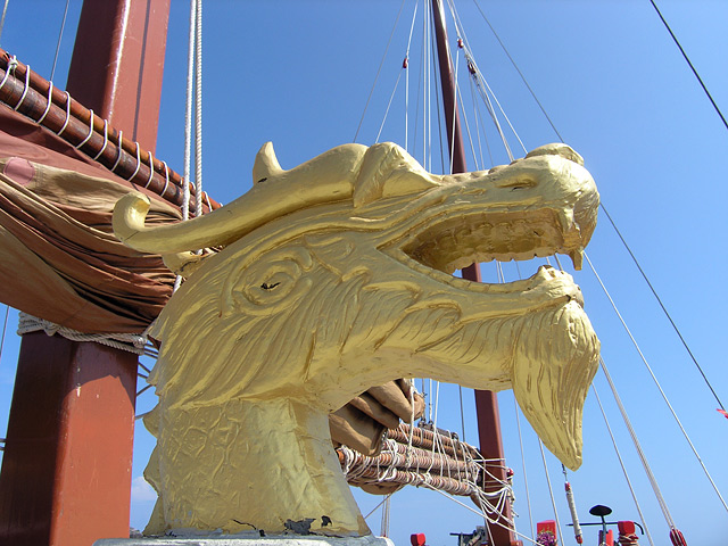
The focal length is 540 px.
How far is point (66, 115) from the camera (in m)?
1.12
